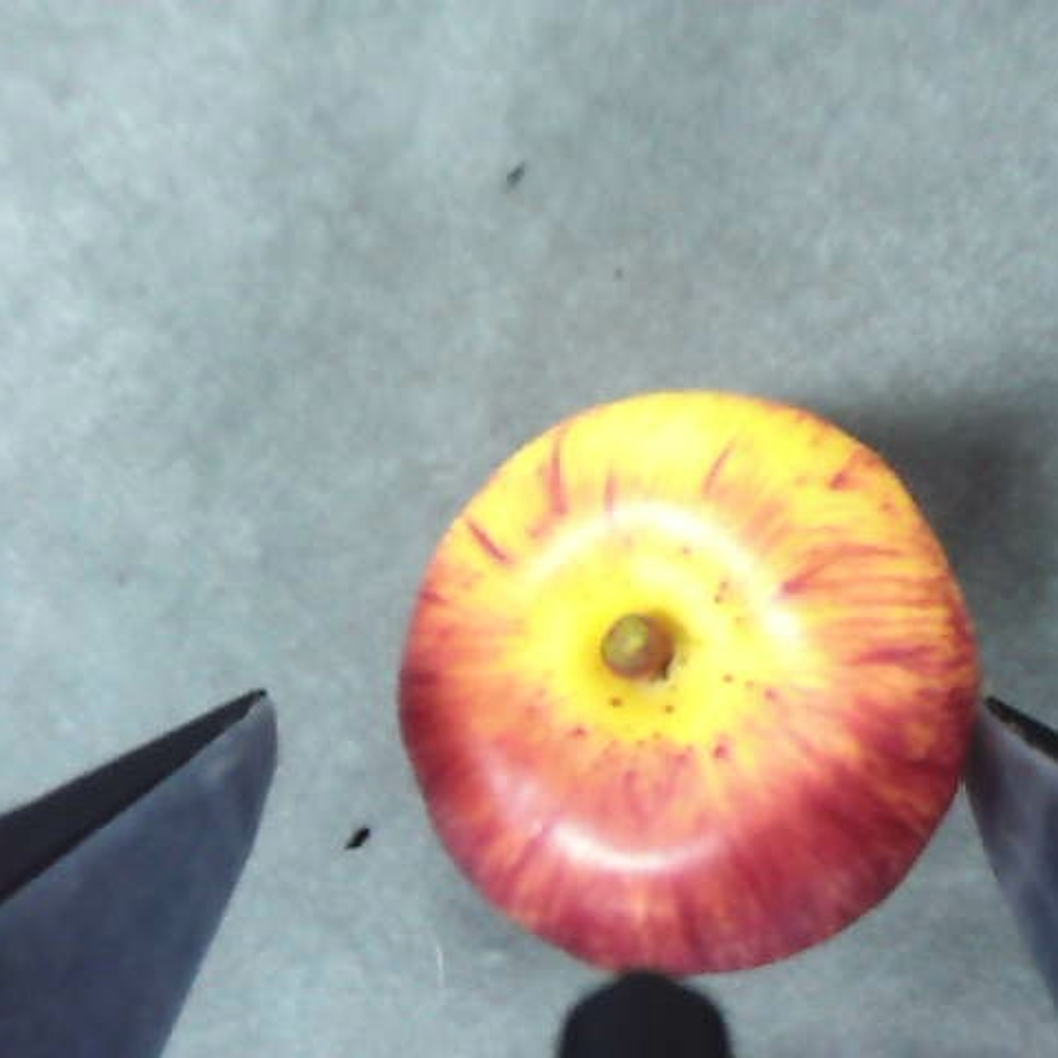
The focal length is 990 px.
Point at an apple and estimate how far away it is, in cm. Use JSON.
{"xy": [686, 679], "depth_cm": 10.3}
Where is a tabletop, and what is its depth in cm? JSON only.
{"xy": [239, 331], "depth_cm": 18.0}
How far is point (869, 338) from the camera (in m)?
0.168
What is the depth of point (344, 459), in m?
0.175
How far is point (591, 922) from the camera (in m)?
0.104
